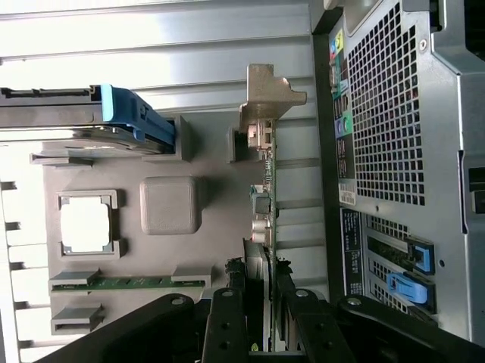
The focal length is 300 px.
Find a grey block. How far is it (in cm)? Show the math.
Position in the image: (170, 200)
Opposite edges: (141, 206), (202, 204)
Size in pixels = sqrt((202 - 141)**2 + (206 - 204)**2) = 61 px
Actual size ~ 3.0 cm
Depth = focal length * actual size / size in pixels = 300 * 3.0 / 61 = 14.8 cm
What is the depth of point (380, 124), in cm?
19.0
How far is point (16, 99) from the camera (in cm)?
13.5
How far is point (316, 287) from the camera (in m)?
0.294
